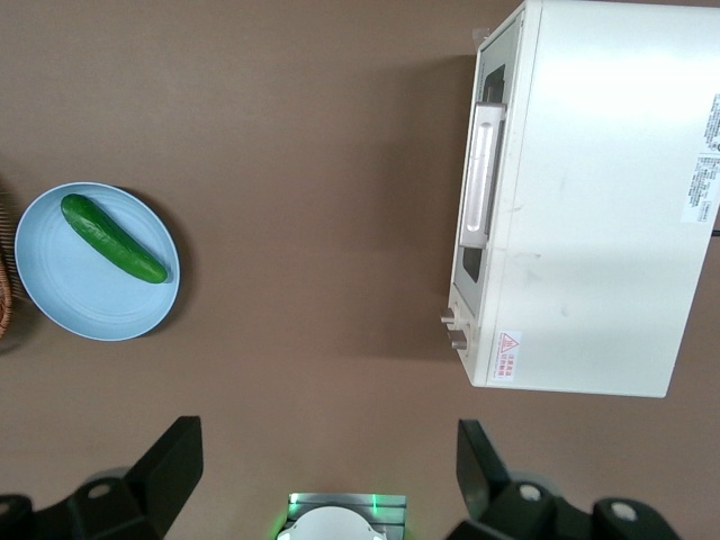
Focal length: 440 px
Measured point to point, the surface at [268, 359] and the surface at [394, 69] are 448 mm apart.
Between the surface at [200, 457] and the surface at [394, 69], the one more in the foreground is the surface at [200, 457].
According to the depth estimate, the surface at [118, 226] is 591 mm from the camera.
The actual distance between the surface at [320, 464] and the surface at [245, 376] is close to 195 mm.
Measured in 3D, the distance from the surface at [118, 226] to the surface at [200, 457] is 550 mm.
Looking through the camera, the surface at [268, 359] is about 661 mm away.
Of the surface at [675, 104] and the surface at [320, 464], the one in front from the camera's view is the surface at [675, 104].
